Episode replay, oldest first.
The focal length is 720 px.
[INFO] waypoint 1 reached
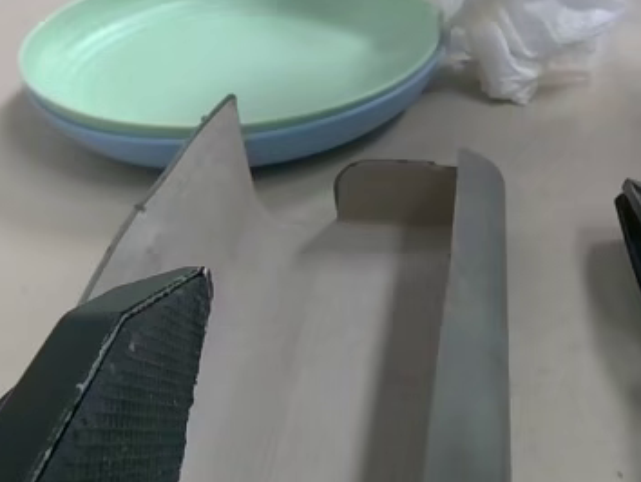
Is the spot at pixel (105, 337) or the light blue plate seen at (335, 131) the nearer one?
the spot at pixel (105, 337)

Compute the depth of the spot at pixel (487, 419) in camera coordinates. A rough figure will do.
14 cm

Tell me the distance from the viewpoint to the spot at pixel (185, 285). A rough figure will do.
10 cm

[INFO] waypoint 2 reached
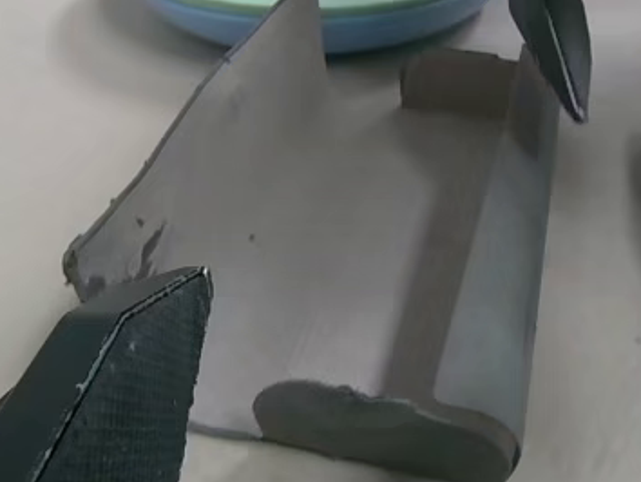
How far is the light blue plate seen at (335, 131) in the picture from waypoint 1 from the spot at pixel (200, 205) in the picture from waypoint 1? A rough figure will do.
8 cm

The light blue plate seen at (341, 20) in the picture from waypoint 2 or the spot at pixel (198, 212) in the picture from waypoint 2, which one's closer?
the spot at pixel (198, 212) in the picture from waypoint 2

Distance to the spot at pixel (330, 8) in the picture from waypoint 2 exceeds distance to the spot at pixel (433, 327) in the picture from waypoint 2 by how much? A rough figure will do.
8 cm

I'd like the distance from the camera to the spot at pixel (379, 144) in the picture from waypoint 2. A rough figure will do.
23 cm

